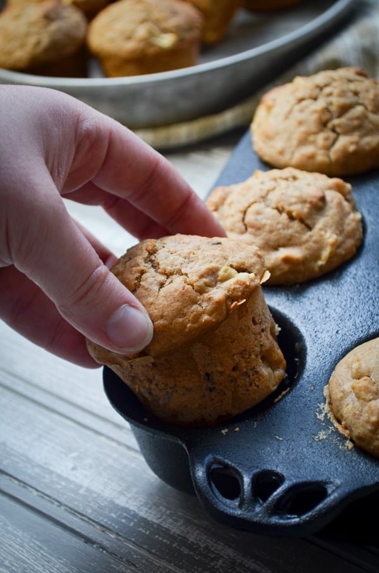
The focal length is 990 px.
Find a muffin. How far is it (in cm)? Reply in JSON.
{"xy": [199, 329], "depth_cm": 33.9}
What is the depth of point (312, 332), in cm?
38.3
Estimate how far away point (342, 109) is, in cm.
45.8
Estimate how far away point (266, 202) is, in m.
0.423
